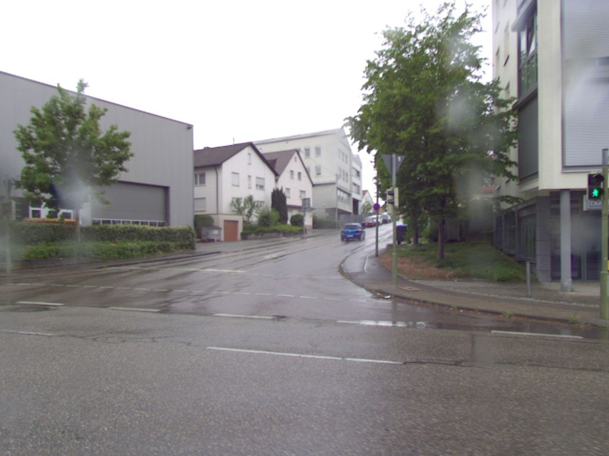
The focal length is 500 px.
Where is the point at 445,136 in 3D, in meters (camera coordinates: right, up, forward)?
(4.79, 3.04, 17.24)

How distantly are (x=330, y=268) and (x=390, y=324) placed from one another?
1349cm

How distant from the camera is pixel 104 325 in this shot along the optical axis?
1001cm

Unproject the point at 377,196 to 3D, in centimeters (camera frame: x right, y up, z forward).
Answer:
(371, 157, 2570)

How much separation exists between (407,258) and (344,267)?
9.55 ft

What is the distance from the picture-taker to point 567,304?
1276 centimetres

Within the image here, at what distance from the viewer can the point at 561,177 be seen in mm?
14495

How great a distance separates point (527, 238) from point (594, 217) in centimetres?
316

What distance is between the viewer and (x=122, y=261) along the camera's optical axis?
26816 mm

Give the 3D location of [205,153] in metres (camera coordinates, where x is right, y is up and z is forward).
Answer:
(-12.21, 8.90, 61.95)

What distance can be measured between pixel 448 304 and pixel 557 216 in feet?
23.4

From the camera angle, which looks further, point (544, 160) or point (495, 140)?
point (495, 140)

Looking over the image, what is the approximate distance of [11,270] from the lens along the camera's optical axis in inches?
868

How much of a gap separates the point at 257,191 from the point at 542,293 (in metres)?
47.3

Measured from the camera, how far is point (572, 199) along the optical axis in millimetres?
14604

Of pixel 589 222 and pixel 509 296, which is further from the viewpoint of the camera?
pixel 589 222

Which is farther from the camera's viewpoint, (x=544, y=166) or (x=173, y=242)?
(x=173, y=242)

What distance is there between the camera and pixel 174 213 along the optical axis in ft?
149

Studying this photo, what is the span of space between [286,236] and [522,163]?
113ft

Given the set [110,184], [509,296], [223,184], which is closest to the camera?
[509,296]

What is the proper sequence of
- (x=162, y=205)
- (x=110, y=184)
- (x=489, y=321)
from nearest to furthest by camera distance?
(x=489, y=321) → (x=110, y=184) → (x=162, y=205)

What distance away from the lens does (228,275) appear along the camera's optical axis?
21.1 m

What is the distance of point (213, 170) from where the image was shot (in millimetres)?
54565
